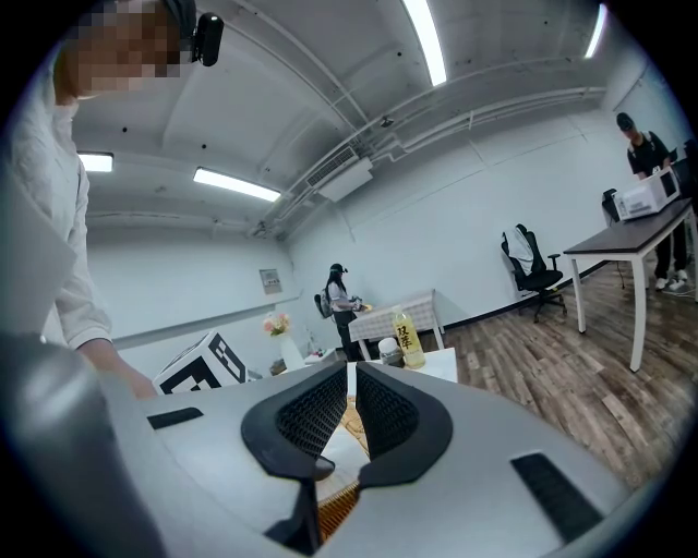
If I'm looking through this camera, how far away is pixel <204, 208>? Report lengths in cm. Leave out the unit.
198.2

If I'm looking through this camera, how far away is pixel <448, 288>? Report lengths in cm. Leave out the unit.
218.2

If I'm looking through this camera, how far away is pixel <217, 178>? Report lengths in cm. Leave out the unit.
134.2

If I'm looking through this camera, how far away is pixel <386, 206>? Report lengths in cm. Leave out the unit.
250.7

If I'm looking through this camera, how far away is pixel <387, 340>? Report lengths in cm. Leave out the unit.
52.5

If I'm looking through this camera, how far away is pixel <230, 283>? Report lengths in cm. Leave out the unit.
245.2

